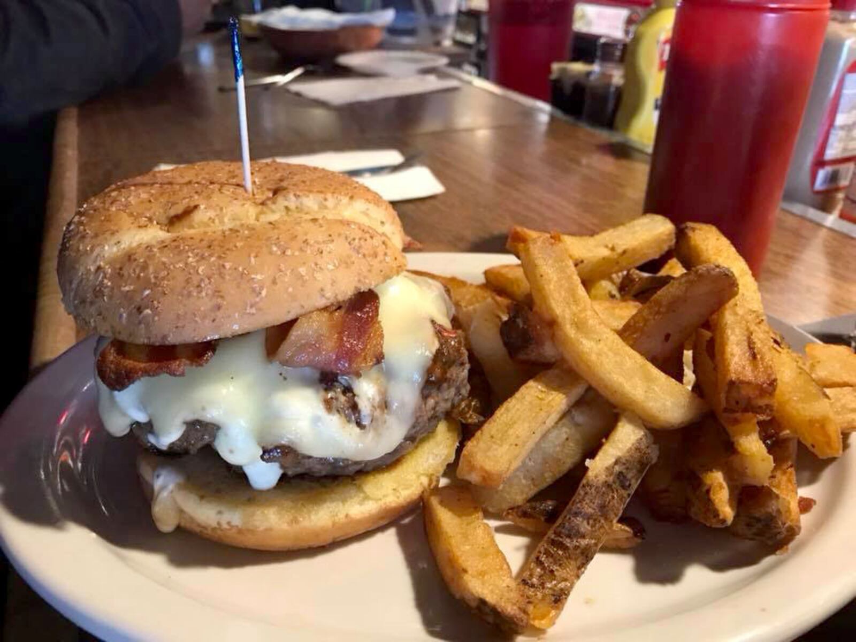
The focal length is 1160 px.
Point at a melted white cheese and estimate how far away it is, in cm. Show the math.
Position in the image: (291, 392)
Edge pixels: (111, 433), (432, 356)
Span in pixels = √((432 − 111)² + (433 − 356)²) = 330 px
Actual span ≈ 10.6 cm
Depth = focal length × actual span ÷ span in pixels = 1160 × 10.6 ÷ 330 = 37.3 cm
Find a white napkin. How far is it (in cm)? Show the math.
Position in the image: (367, 159)
Edge pixels: (159, 165), (444, 188)
Span in pixels = √((444 − 159)² + (188 − 165)²) = 286 px
Actual span ≈ 17.7 cm
Depth = focal length × actual span ÷ span in pixels = 1160 × 17.7 ÷ 286 = 71.8 cm
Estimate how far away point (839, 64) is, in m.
0.610
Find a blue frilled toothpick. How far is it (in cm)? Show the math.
Position in the image: (241, 102)
Edge pixels: (234, 19), (249, 192)
Span in pixels = √((249 − 234)² + (192 − 19)²) = 174 px
Actual span ≈ 5.8 cm
Depth = focal length × actual span ÷ span in pixels = 1160 × 5.8 ÷ 174 = 38.7 cm
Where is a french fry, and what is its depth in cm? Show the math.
Position in the image: (643, 338)
Edge pixels: (476, 492), (725, 269)
Span in pixels = √((725 − 476)² + (492 − 269)²) = 334 px
Actual span ≈ 10.8 cm
Depth = focal length × actual span ÷ span in pixels = 1160 × 10.8 ÷ 334 = 37.5 cm
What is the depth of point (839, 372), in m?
0.395
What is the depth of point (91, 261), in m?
0.368
